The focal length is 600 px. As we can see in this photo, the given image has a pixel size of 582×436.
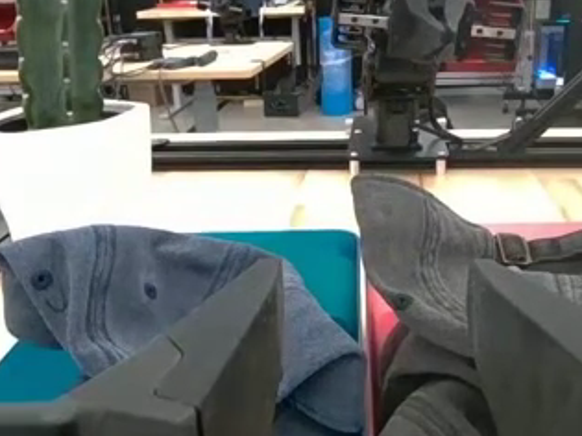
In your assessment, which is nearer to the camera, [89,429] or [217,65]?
[89,429]

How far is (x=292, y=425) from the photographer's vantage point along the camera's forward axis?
0.257m

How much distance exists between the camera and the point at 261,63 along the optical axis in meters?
2.223

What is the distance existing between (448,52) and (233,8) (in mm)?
2786

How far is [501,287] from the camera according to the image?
0.089 m

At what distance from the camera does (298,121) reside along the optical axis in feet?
7.801

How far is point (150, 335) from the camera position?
1.006 feet

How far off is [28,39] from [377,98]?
1.353 feet

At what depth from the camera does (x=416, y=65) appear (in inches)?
27.73

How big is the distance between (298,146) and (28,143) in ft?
1.399

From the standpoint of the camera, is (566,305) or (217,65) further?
(217,65)

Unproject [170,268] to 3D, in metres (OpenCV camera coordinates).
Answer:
(-0.064, 0.027, 0.330)

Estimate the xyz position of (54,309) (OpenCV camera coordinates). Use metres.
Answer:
(-0.112, 0.043, 0.293)

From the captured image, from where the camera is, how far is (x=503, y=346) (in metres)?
0.087

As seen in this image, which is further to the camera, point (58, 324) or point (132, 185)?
point (132, 185)

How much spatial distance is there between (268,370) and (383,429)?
0.542 feet

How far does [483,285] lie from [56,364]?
290mm

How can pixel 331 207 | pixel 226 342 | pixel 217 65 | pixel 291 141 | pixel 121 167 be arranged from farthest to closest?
pixel 217 65
pixel 291 141
pixel 331 207
pixel 121 167
pixel 226 342

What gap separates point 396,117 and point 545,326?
0.678 metres

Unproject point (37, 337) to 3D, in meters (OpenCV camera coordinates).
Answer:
(-0.124, 0.058, 0.304)

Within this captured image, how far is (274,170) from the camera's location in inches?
31.13

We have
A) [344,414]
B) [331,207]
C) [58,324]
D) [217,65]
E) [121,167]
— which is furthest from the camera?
[217,65]

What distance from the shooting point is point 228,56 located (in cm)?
248.2
